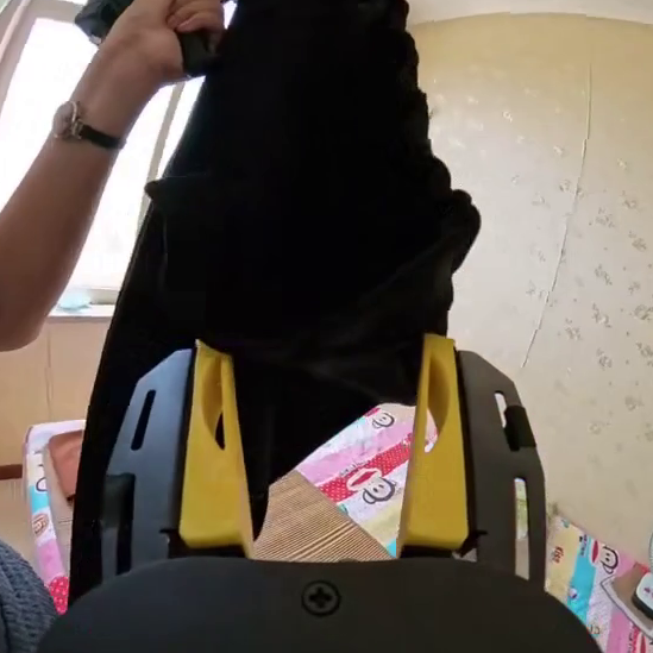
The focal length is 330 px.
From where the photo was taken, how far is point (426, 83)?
5.650ft

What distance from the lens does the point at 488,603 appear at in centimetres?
4.0

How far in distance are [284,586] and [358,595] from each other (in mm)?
12

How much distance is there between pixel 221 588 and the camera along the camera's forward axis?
0.042 meters

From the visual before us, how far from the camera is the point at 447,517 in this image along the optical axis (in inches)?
2.40

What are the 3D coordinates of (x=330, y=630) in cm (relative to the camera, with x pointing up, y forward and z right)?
(-4.6, 3.7, 0.1)

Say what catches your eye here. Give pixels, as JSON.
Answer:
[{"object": "window", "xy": [32, 127]}]

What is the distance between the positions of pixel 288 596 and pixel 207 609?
14 mm

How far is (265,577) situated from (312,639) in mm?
13

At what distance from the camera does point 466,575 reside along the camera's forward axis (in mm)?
44

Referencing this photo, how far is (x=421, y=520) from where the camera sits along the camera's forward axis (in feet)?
0.199

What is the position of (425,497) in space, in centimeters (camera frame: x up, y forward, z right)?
(-3.7, 6.5, 2.2)

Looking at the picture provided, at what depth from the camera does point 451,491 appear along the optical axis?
0.066 m

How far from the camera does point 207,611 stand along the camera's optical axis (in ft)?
0.126

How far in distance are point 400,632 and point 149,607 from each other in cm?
4.1
